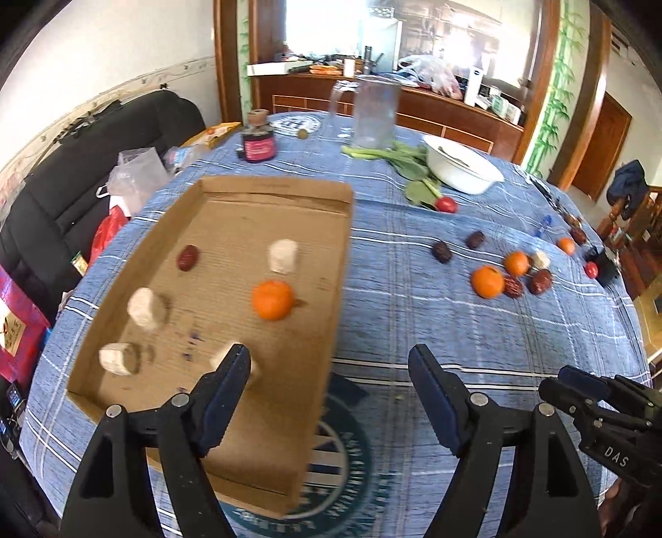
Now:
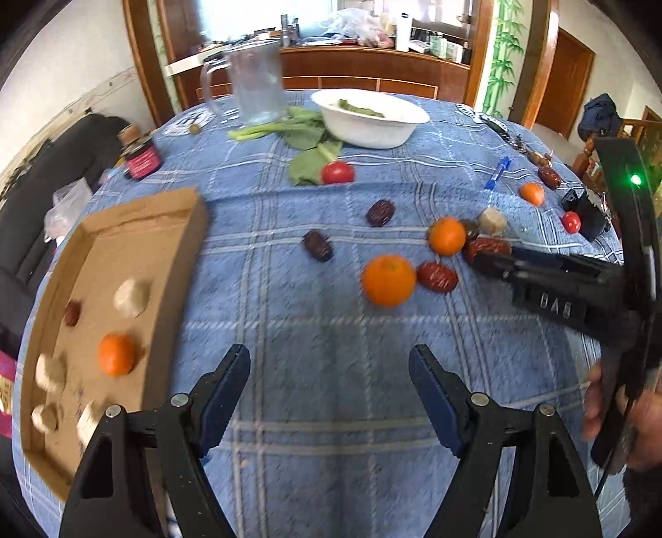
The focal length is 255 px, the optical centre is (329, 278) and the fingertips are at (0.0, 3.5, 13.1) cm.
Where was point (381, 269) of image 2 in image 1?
[485, 275]
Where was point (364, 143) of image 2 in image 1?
[456, 186]
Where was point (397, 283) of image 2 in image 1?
[494, 285]
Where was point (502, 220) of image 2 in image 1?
[547, 260]
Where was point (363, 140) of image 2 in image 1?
[456, 184]
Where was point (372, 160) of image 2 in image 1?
[461, 201]
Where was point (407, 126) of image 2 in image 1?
[487, 180]
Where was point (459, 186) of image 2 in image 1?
[520, 231]
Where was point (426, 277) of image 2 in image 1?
[506, 285]
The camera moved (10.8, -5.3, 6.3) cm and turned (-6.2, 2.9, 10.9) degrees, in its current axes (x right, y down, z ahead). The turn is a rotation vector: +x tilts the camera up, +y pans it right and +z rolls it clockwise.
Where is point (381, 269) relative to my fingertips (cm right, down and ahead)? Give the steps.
Same point in image 1: (485, 275)
Lens distortion: too large to triangulate
Depth ≈ 16.0 cm
Right of the camera = (x − centre x) × depth ÷ focal length = (381 − 329) × 16.0 ÷ 255 = 3.3 cm
Down from the camera = (y − centre y) × depth ÷ focal length = (269 − 278) × 16.0 ÷ 255 = -0.6 cm
Offset = (right, down, depth) − fingertips = (3.3, -0.6, 16.0) − (0.0, 3.5, 13.1) = (3.3, -4.1, 2.9) cm
Between the fingers? no
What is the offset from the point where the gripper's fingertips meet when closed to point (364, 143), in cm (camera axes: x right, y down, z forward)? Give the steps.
Same point in image 1: (456, 186)
Lens distortion: too large to triangulate
Depth ≈ 27.4 cm
Right of the camera ≈ 4.2 cm
Down from the camera ≈ -16.2 cm
Offset = (right, down, depth) − fingertips = (4.2, -16.2, 27.4) − (0.0, 3.5, 13.1) = (4.2, -19.7, 14.3) cm
Between the fingers? no
